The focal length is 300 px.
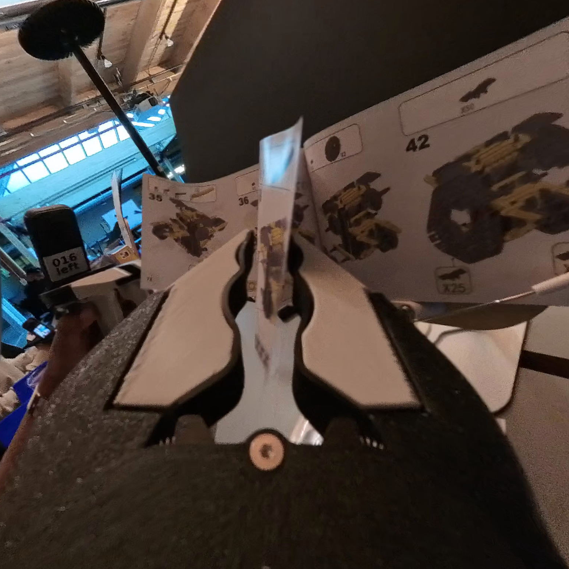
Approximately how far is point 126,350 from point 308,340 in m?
0.047

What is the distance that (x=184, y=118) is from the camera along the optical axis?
399 millimetres

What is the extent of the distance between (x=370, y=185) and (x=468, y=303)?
0.094m

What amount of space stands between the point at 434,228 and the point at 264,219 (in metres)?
0.111

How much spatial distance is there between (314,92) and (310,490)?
0.801 ft

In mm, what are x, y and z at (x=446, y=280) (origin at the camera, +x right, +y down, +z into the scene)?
(98, -4, 184)

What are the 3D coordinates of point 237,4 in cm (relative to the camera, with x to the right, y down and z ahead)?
(-4.2, -25.2, 24.6)

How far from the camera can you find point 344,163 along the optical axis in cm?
20.1

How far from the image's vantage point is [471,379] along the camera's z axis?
0.969 ft

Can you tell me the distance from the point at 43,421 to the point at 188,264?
0.660 feet

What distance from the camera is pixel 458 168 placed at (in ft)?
0.526

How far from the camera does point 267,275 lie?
126 millimetres

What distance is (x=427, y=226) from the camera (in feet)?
0.593

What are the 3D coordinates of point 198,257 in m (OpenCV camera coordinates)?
(-0.076, -0.025, 0.258)

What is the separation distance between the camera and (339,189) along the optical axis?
0.691ft

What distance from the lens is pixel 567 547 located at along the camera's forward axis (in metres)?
0.195

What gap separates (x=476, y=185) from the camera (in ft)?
0.517

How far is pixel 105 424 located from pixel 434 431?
6.6cm
